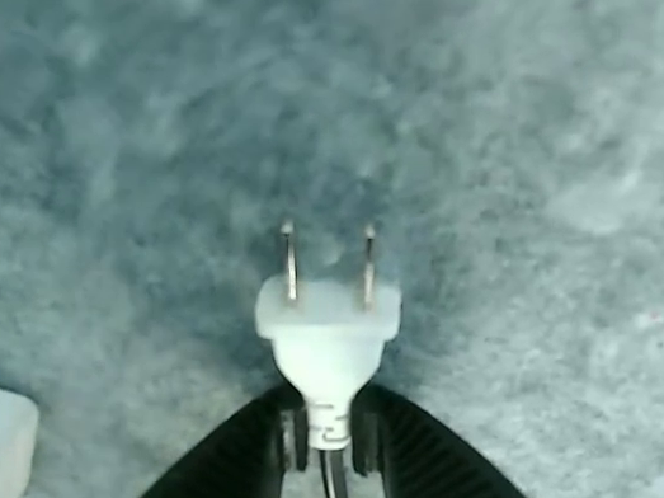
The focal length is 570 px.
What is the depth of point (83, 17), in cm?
9.5
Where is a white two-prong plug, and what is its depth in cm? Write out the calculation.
Pixel: (328, 329)
Edges: (257, 307), (382, 353)
Size in the image = sqrt((382 - 257)^2 + (353 - 307)^2) = 133 px
True size: about 2.7 cm
Depth = focal length * true size / size in the image = 570 * 2.7 / 133 = 11.6 cm
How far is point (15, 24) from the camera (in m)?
0.096
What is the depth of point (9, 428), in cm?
12.4
